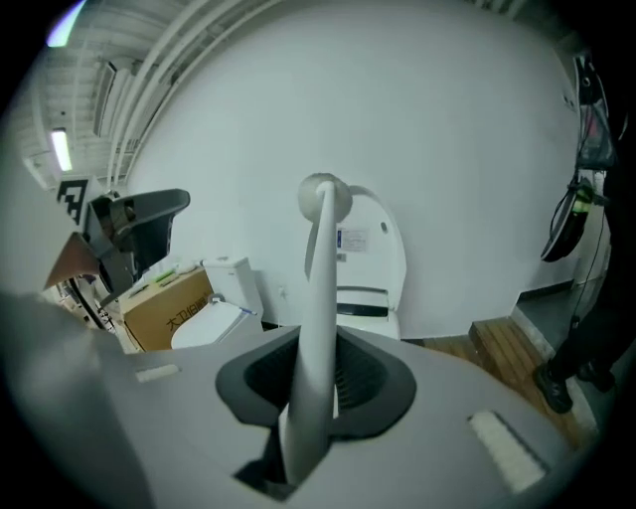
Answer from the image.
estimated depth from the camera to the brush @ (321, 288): 109 millimeters.
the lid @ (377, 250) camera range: 620 millimeters.
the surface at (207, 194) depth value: 911 millimeters.
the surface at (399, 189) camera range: 580 millimeters.
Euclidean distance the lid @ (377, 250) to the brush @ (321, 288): 565 millimeters.
